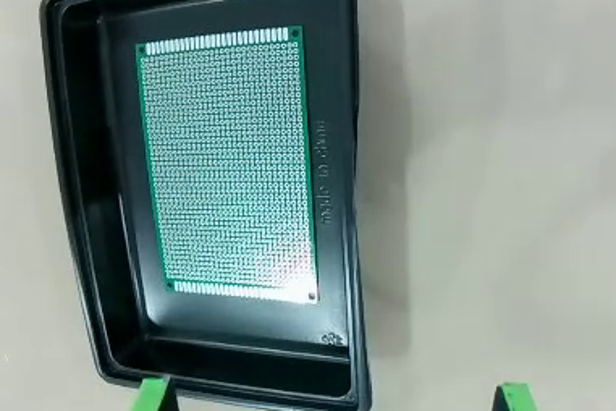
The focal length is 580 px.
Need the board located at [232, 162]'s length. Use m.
About 0.119 meters.

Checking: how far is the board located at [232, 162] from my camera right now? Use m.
About 0.249 meters.

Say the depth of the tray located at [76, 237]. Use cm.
About 24.9 centimeters.

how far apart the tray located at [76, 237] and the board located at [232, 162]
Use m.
About 0.080 meters.

